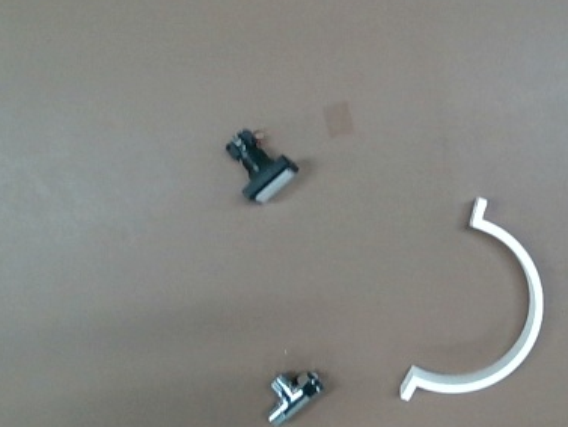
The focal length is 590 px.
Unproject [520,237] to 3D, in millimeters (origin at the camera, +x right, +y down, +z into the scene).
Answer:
(215, 22, 508)

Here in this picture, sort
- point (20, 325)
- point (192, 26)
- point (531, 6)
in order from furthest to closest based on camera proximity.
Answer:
point (20, 325) > point (192, 26) > point (531, 6)

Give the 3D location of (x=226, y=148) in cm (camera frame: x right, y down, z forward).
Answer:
(-5.0, -5.9, 54.5)

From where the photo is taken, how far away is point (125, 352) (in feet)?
1.910

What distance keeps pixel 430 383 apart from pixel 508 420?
8.4 cm

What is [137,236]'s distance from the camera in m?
0.577

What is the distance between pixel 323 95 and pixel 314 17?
72 mm

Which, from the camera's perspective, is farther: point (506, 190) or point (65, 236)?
point (65, 236)

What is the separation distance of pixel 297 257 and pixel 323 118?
131 millimetres

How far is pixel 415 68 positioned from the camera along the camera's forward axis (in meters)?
0.524

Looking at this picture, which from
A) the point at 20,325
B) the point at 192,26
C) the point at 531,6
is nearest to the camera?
the point at 531,6

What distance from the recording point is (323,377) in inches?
21.48

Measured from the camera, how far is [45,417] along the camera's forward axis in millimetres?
600

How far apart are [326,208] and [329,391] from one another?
0.172 m

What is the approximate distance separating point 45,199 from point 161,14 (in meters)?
0.209

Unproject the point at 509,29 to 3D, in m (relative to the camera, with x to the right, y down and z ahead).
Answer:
(0.203, -0.166, 0.507)

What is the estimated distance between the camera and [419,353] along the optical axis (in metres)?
0.528

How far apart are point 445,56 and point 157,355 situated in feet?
1.278

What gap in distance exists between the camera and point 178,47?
56.5cm

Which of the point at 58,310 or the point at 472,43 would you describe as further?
the point at 58,310

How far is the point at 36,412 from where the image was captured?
0.601m

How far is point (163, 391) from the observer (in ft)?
1.890

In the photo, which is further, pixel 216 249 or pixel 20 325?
pixel 20 325
